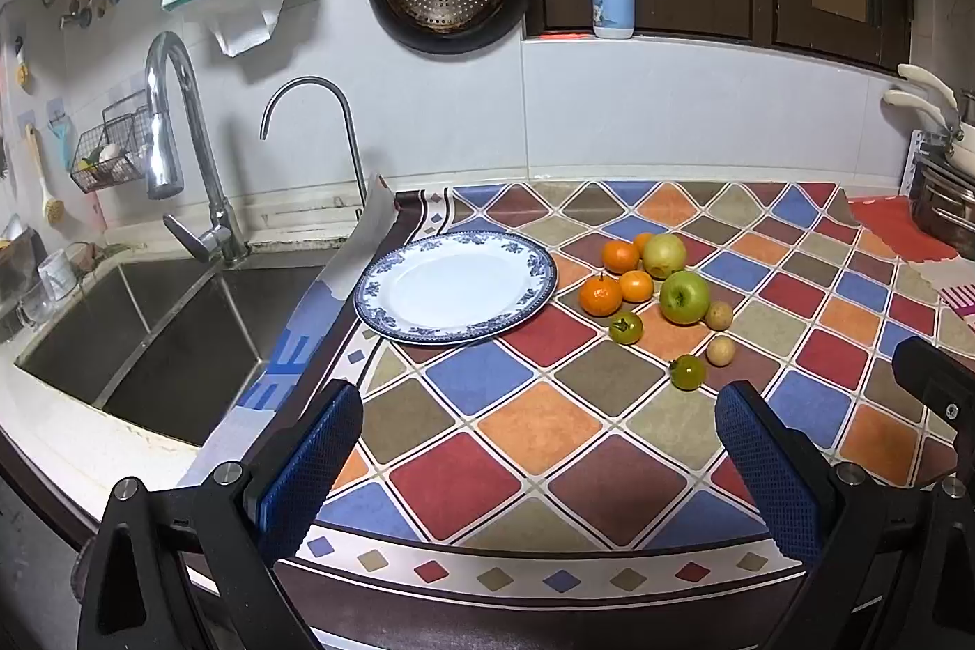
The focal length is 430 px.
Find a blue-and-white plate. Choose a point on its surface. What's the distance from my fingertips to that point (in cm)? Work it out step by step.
Where the fingertips would meet: pixel (537, 373), depth: about 13.1 cm
Blue-and-white plate: pixel (460, 286), depth: about 46.1 cm
Forward = object depth - fingertip depth = 46.1 - 13.1 = 33.0 cm
Right of the fingertips: about -8.4 cm
Down from the fingertips: about -0.8 cm
Distance = sqrt(forward^2 + right^2 + down^2) = sqrt(33.0^2 + (-8.4)^2 + (-0.8)^2) = 34.1 cm
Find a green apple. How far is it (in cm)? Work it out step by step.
Location: (684, 295)
Edge pixels: (684, 271), (684, 325)
Apparent span = 325 - 271 = 54 px
True span: about 4.9 cm
Depth = focal length * true span / apparent span = 430 * 4.9 / 54 = 39.0 cm
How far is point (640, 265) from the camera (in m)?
0.476
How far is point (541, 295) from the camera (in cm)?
42.0
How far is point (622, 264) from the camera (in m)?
0.456
